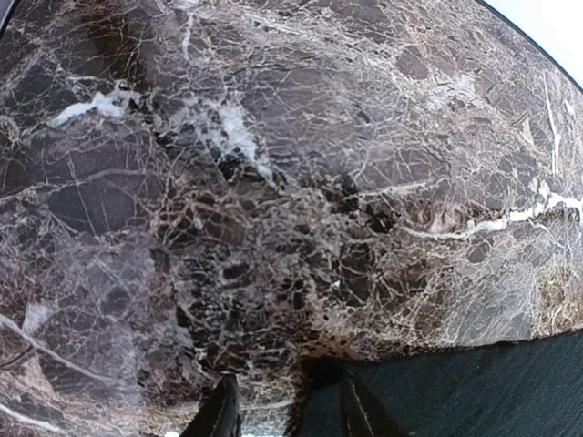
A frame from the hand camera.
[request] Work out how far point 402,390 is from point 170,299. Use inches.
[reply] 3.9
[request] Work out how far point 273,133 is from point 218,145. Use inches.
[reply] 0.7
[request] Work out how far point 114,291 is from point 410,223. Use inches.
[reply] 4.2
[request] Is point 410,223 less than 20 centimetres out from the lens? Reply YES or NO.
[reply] YES
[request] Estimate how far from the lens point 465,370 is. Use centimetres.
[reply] 11.9
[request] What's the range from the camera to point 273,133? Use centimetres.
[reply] 9.8
